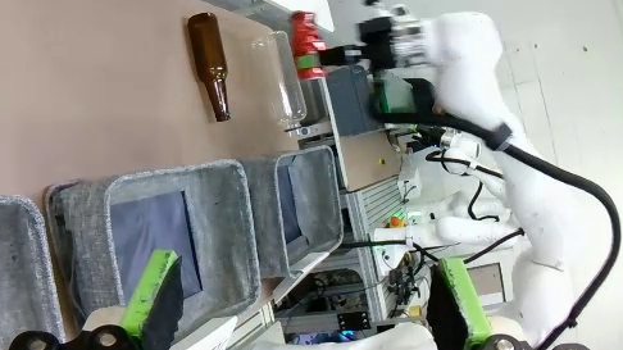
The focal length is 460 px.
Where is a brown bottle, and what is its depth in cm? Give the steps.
Location: (204, 31)
Edge pixels: (200, 15), (223, 121)
Size in the image = √((223 - 200)² + (121 - 15)²) = 108 px
Physical size ≈ 19.7 cm
Distance = focal length × physical size / size in the image = 460 × 19.7 / 108 = 83.9 cm
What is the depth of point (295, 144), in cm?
115.0
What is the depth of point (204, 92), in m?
0.837
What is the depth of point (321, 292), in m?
2.136
